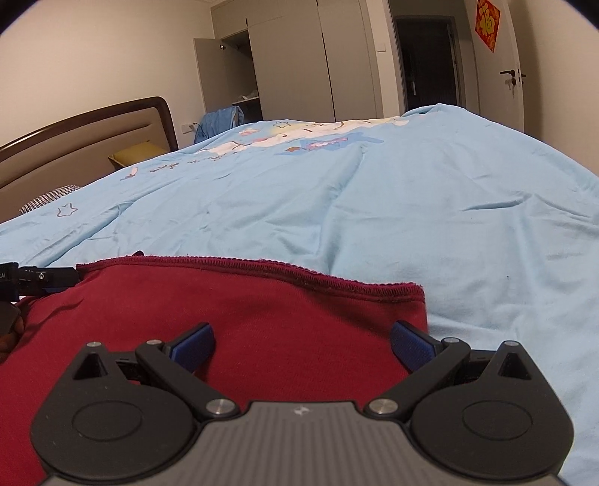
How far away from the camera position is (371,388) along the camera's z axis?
98mm

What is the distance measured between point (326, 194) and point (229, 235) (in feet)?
0.422

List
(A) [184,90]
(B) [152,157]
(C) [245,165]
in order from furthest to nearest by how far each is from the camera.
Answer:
1. (A) [184,90]
2. (B) [152,157]
3. (C) [245,165]

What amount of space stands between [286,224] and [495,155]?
0.384 meters

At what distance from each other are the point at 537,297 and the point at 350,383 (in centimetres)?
13.6

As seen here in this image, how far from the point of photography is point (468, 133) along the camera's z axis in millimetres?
519

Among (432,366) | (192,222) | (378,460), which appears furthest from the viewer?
(192,222)

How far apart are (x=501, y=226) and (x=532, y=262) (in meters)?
0.057

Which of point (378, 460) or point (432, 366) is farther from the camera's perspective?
point (432, 366)

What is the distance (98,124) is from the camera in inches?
54.28

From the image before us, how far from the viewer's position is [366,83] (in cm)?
221.8

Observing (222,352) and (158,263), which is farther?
(158,263)

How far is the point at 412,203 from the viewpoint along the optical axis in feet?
0.885

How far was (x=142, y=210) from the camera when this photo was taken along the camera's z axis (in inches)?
17.81

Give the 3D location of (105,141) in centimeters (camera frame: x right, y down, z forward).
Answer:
(-136.7, -82.4, 145.1)

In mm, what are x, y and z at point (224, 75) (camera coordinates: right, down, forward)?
(-899, -2149, 2633)

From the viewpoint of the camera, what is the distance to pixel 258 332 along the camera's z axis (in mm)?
140

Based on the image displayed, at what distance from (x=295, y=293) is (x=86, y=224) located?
0.506 metres

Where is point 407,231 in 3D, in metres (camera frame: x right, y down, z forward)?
(0.090, -0.024, 0.225)

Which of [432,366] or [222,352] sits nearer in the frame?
[432,366]

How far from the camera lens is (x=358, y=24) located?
1.886m

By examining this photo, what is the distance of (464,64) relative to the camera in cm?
250.2

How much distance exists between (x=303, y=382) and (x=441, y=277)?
117 mm
